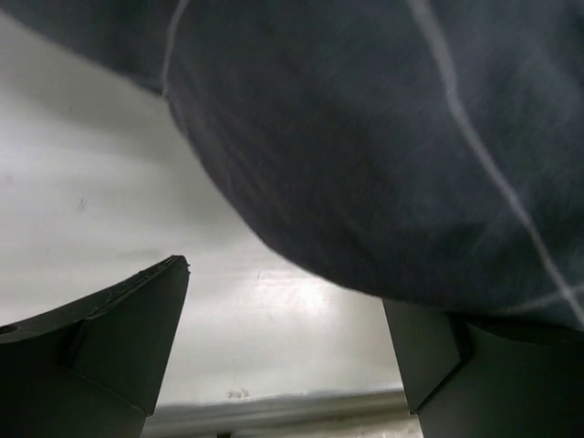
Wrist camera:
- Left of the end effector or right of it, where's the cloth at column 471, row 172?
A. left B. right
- B. right
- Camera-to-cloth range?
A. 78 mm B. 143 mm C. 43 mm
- A. 78 mm
